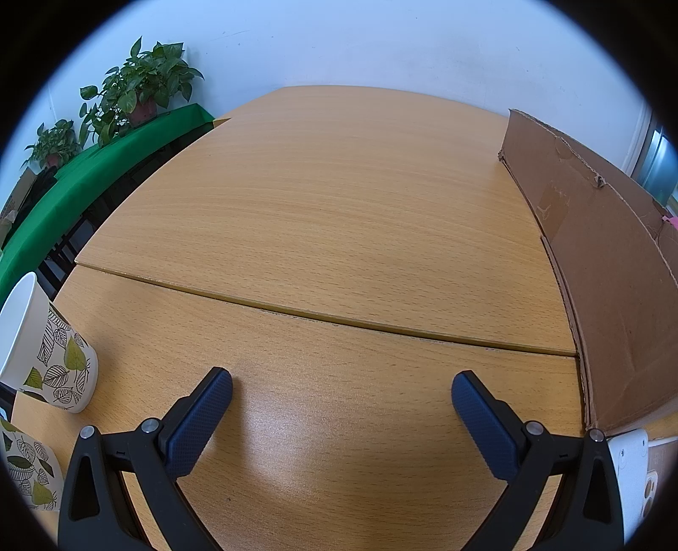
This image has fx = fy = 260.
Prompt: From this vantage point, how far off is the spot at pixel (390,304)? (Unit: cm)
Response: It's roughly 13.2 cm from the lens.

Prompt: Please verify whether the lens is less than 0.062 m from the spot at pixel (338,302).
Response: no

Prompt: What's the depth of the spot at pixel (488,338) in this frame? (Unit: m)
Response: The spot at pixel (488,338) sits about 0.119 m away.

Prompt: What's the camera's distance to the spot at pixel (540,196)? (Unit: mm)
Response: Roughly 171 mm.

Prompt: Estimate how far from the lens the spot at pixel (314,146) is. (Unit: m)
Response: About 0.253 m from the camera.

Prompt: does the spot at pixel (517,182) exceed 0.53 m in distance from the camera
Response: no

